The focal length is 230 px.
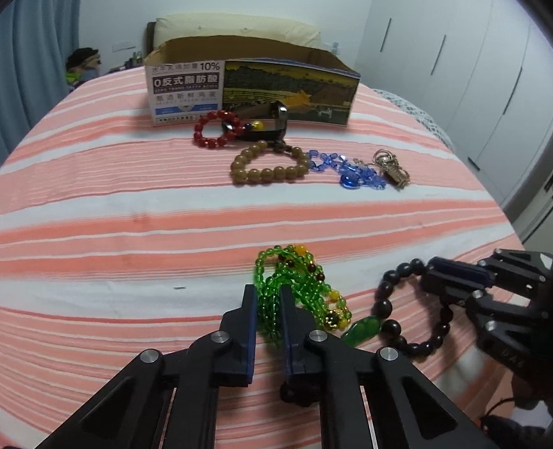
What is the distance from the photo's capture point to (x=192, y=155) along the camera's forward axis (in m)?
0.21

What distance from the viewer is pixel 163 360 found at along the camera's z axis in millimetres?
63

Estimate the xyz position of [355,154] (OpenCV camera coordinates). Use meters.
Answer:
(0.098, -0.087, 0.263)

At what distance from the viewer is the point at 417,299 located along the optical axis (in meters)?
0.14

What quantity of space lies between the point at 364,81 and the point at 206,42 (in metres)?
2.68

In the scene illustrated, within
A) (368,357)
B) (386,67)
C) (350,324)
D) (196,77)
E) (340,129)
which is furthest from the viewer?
(386,67)

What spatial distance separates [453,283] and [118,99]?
1.660 feet

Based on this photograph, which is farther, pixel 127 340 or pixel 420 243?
pixel 420 243

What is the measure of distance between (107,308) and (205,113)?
23.6 centimetres

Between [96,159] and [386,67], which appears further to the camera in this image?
[386,67]

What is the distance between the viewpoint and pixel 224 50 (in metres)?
0.33

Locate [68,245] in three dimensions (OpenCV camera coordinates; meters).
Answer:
(-0.155, 0.014, 0.119)

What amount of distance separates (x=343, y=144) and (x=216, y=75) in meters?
0.17

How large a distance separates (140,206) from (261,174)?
0.339ft

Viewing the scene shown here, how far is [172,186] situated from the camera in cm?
17.5

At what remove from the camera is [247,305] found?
100mm

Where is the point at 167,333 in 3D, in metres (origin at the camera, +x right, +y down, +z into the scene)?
(-0.058, 0.059, 0.104)

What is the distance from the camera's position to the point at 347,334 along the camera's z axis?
11.5cm

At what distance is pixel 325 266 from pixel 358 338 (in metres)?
0.05

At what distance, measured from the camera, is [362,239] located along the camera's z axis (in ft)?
0.57

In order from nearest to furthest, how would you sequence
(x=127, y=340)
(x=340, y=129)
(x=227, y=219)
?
(x=127, y=340) → (x=227, y=219) → (x=340, y=129)

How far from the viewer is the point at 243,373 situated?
0.209ft

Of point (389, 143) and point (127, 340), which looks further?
point (389, 143)
